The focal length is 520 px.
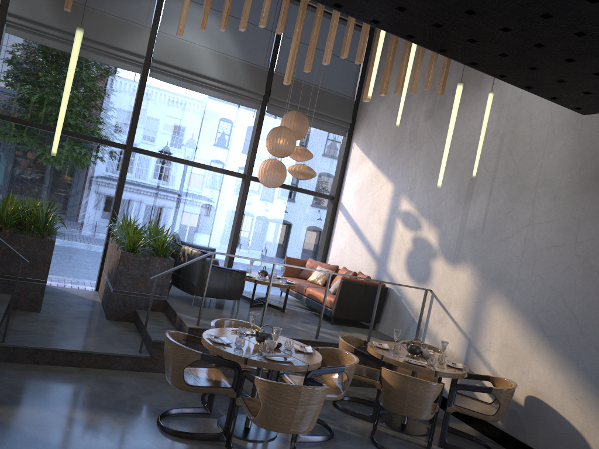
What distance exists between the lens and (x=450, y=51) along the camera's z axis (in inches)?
43.8

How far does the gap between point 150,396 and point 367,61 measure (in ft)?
24.5

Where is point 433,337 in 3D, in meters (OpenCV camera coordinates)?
(1.78, 1.51, 6.91)

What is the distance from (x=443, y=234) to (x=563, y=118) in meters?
2.12

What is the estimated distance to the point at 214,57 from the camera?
8.77 metres

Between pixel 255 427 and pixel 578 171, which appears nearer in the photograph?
pixel 255 427

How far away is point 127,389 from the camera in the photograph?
4957 mm

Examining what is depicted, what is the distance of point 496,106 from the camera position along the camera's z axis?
6677 mm

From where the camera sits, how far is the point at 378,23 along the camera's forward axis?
107 centimetres

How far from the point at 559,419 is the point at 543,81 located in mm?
4936

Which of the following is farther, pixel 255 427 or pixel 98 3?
pixel 98 3

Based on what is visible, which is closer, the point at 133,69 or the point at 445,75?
the point at 445,75

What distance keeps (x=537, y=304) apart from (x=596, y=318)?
0.67 m

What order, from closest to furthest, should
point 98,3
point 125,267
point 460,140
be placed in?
point 125,267 → point 460,140 → point 98,3

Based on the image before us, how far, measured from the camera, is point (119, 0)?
810 centimetres

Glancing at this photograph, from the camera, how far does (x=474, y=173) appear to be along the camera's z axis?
6.05 meters

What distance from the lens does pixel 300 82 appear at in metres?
9.46

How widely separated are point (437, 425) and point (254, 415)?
9.44 feet

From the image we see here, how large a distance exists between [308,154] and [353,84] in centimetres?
233

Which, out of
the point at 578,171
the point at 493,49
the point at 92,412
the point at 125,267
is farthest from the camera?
the point at 125,267

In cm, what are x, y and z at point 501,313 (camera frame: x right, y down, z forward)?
(232, 102, 598)

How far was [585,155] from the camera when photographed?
540 cm

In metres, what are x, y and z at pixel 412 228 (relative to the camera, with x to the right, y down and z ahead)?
(1.69, 0.06, 7.77)
